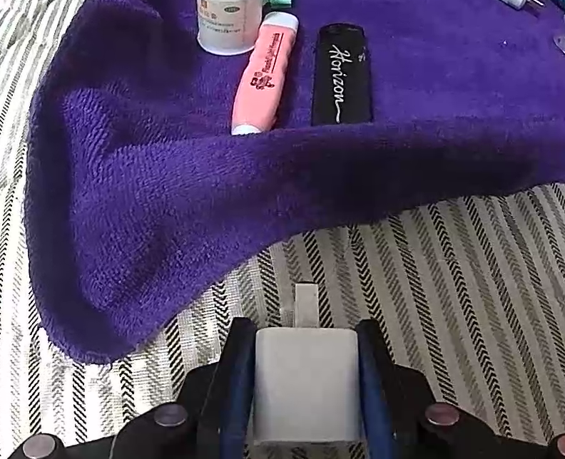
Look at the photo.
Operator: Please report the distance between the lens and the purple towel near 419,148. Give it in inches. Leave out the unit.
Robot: 4.8
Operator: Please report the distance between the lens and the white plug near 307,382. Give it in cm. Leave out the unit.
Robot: 9.9
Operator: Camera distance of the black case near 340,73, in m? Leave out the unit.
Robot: 0.160
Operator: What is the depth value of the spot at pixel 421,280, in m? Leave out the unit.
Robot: 0.138
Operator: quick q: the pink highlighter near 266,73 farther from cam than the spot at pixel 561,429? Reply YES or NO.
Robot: YES
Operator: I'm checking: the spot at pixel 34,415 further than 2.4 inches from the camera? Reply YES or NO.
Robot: YES
